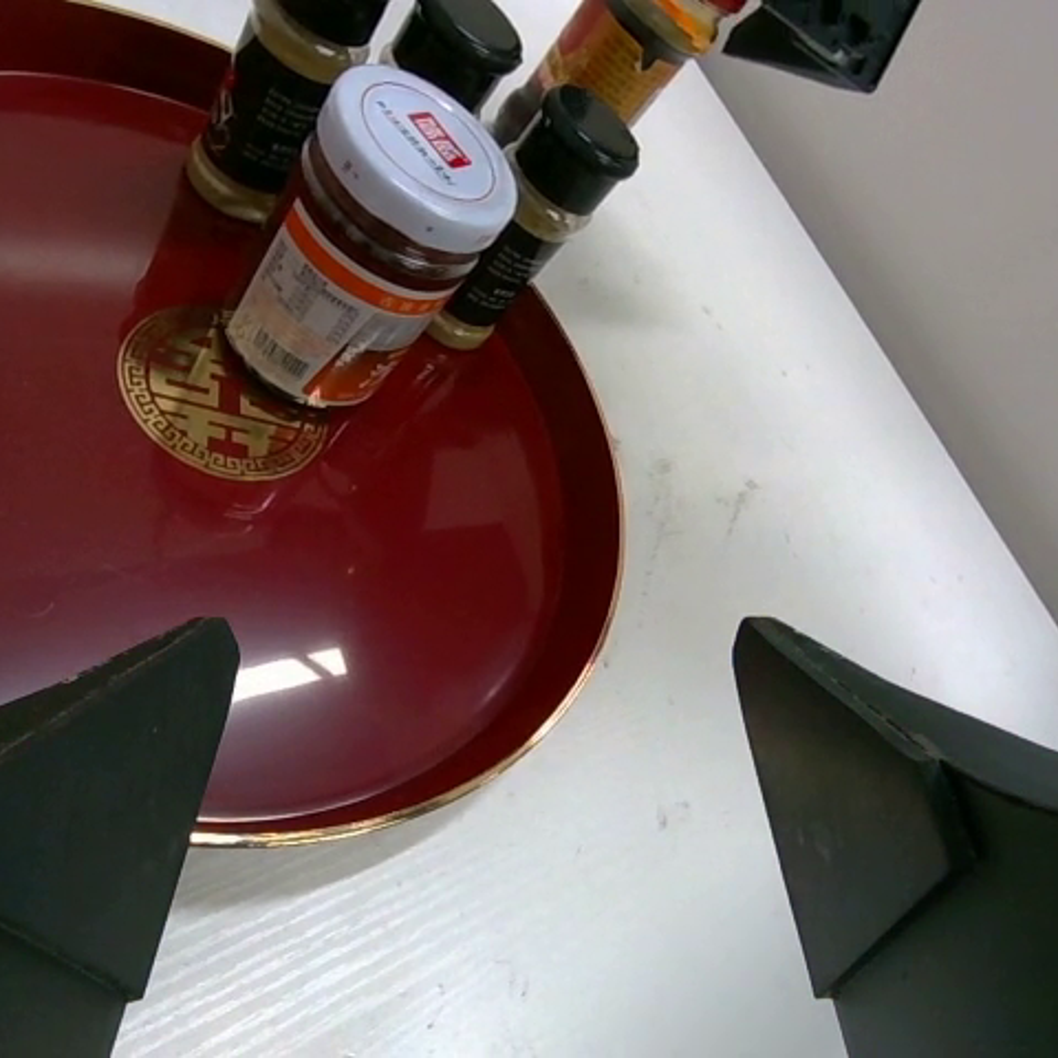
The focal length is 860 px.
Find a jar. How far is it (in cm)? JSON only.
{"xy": [400, 197], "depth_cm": 22.8}
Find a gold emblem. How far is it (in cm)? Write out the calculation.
Pixel: (188, 395)
Edges: (140, 327), (282, 478)
Size in the image = √((282 - 140)² + (478 - 327)²) = 207 px
Real size ≈ 6.7 cm
Distance = focal length · real size / size in the image = 860 · 6.7 / 207 = 27.8 cm
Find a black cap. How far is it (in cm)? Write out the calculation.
Pixel: (576, 153)
Edges: (535, 189), (611, 113)
Size in the image = √((611 - 535)² + (189 - 113)²) = 107 px
Real size ≈ 3.9 cm
Distance = focal length · real size / size in the image = 860 · 3.9 / 107 = 31.3 cm
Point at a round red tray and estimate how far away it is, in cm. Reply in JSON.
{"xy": [56, 474], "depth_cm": 23.7}
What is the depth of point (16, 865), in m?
0.09
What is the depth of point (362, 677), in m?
0.26
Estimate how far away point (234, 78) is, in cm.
28.6
